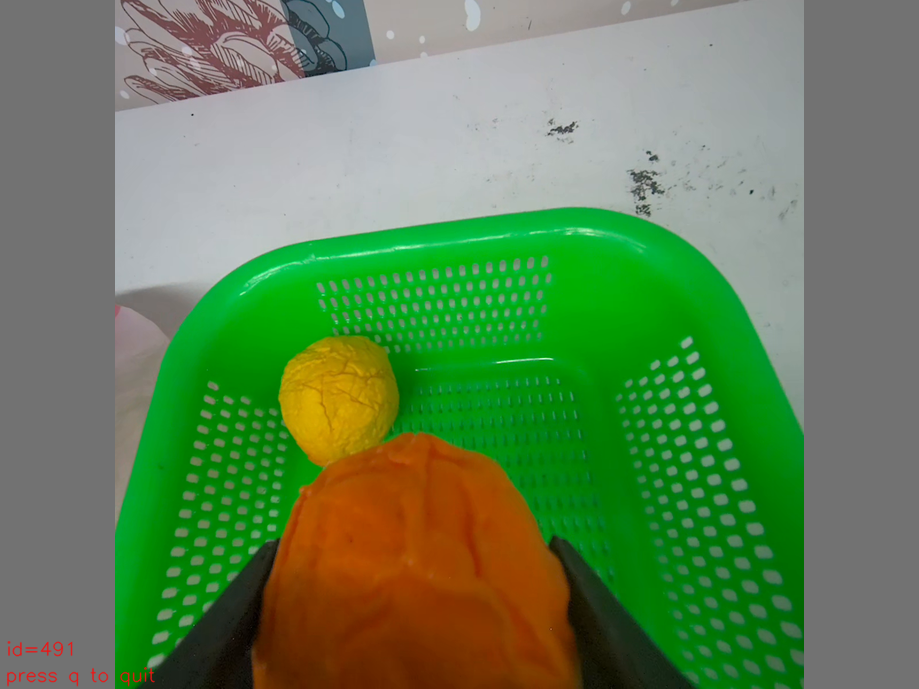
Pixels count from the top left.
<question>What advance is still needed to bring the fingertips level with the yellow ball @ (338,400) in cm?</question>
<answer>10.7</answer>
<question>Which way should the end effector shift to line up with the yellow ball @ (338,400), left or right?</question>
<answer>left</answer>
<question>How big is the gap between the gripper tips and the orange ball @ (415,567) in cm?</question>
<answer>2.8</answer>
